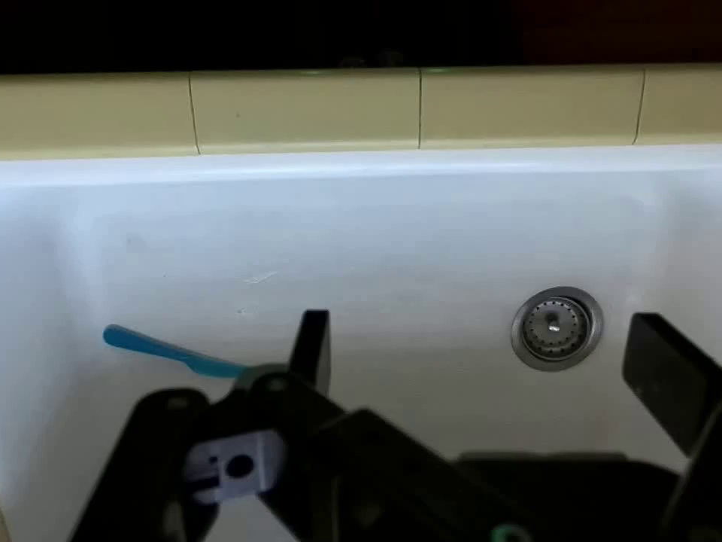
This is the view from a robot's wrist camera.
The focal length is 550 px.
- Tapping the drain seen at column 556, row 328 on its right edge sends it which way, toward the centre or away from the centre of the image?
- toward the centre
- Which way should the wrist camera pan, right or left, to bring the drain to the middle of the image?
- right
